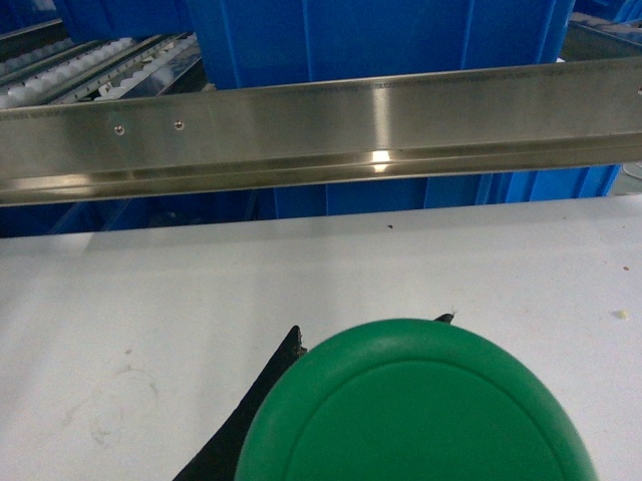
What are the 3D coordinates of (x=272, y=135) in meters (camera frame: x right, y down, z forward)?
(-0.050, -0.104, 0.367)

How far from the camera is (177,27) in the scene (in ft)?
2.570

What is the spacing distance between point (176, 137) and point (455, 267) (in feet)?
1.005

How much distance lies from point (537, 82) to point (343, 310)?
0.266m

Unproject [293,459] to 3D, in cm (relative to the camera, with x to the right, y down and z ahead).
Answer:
(-0.6, 3.6, 6.9)

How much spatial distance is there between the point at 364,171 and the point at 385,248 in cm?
9.5

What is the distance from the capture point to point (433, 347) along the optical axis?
79 mm

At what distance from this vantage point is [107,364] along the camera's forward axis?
0.374 meters

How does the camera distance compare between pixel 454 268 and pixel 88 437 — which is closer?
pixel 88 437

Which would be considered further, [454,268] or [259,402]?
[454,268]

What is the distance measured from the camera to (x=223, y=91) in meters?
0.340

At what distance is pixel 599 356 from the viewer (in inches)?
13.50

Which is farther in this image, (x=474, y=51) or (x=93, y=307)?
(x=93, y=307)

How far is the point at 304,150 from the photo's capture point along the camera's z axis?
37.9 centimetres

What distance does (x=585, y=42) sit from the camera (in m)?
0.462

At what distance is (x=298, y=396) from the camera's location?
2.96 inches

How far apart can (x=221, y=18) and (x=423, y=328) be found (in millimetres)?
335
